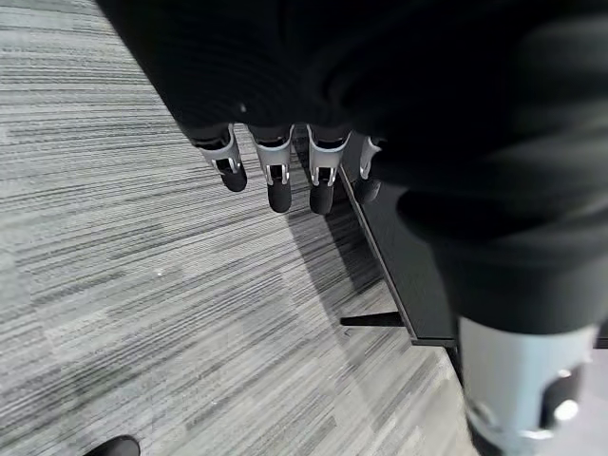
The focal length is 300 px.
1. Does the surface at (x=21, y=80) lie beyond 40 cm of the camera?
yes
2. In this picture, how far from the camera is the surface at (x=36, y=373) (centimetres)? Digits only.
46.5
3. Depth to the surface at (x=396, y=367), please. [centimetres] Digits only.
92.2
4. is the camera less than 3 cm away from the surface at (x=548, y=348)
no
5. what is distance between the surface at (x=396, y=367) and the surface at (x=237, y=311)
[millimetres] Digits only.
548
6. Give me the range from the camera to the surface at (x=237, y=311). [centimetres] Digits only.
67.4
